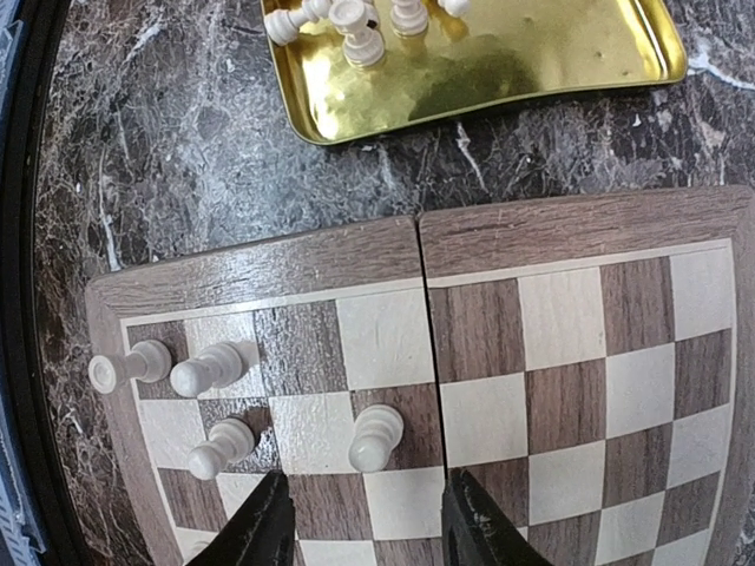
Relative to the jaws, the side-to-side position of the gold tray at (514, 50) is 6.1 cm right.
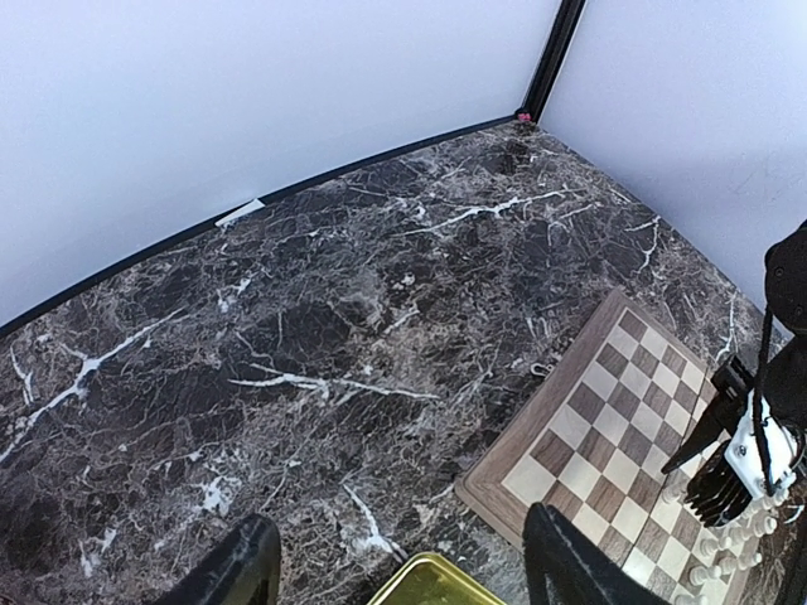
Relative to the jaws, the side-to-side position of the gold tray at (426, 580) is 2.0 cm right.
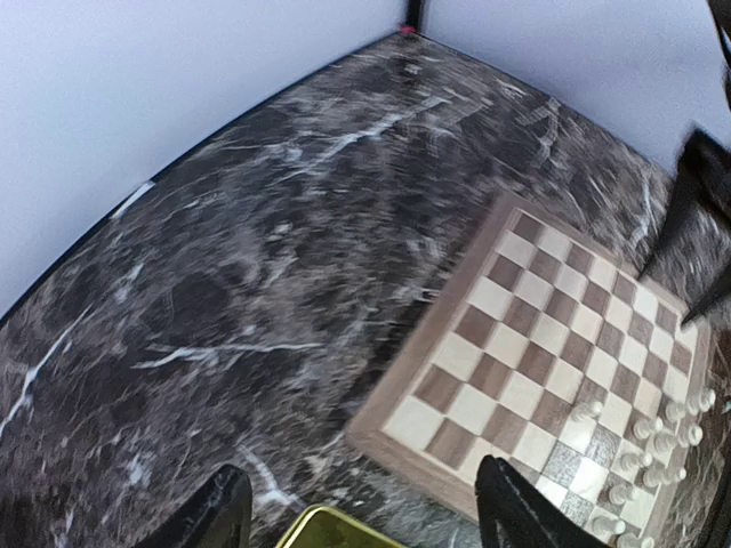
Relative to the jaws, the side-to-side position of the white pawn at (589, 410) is 18.7 cm right.
